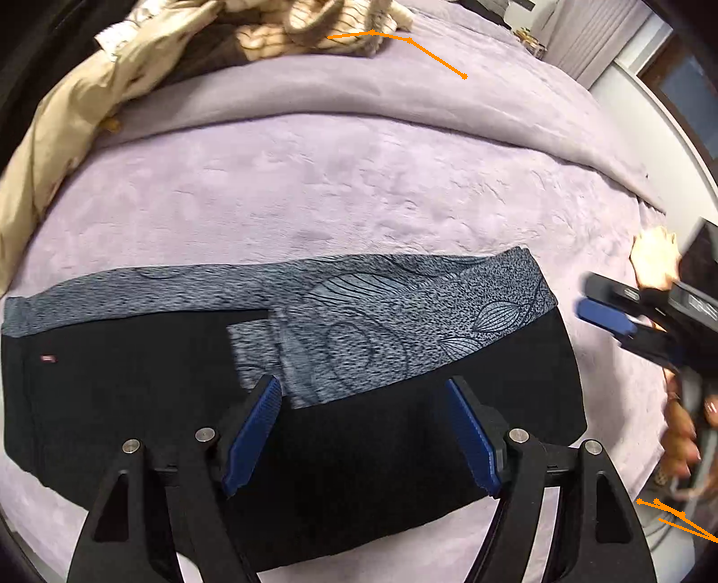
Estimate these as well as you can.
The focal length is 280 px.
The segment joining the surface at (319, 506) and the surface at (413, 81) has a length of 38.0 cm.
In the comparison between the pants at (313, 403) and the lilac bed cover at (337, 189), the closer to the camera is the pants.
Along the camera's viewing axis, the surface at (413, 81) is 22.6 cm out.
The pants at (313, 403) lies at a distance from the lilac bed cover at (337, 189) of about 14.9 cm.
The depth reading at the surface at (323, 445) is 13.3 cm.
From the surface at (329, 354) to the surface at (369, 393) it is 3.1 cm.
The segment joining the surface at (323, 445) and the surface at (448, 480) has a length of 7.9 cm.
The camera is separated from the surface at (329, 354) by 15.2 cm.
